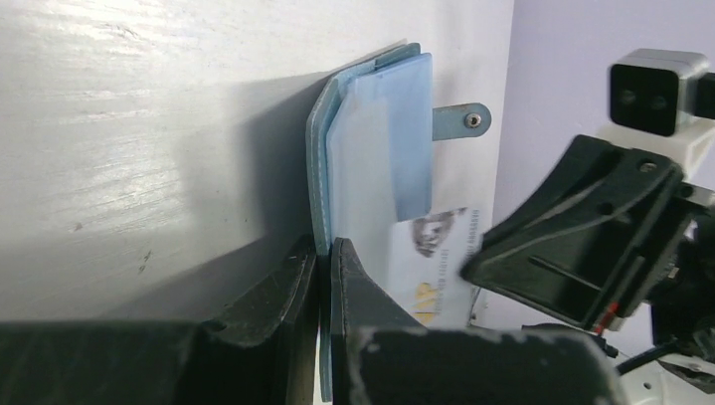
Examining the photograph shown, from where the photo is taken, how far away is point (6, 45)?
0.222ft

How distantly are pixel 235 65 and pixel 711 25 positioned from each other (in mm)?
696

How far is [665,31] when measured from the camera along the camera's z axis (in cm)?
59.0

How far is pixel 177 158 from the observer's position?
0.104 metres

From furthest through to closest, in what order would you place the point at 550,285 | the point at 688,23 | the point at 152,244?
1. the point at 688,23
2. the point at 550,285
3. the point at 152,244

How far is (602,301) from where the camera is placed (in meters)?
0.233

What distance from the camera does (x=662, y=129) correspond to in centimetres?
25.0

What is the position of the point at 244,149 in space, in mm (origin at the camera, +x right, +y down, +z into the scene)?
(-34, -16, 126)

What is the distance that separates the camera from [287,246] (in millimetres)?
156

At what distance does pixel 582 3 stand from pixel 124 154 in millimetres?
704

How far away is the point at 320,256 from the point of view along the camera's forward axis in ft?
0.410

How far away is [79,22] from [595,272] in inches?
9.74

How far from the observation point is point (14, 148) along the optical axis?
7.1 cm

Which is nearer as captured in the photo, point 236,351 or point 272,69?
point 236,351

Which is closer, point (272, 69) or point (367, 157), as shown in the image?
point (272, 69)

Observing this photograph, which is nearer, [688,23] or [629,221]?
[629,221]

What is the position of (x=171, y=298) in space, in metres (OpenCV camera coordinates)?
(-0.047, 0.024, 0.108)

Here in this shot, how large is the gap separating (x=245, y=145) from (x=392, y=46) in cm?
12.5

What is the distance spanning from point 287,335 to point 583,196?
0.686ft

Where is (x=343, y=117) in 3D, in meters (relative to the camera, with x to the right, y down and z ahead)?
(-0.005, -0.031, 0.157)

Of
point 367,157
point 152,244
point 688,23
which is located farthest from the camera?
point 688,23

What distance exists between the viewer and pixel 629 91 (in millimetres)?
256

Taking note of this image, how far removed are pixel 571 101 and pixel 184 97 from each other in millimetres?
675
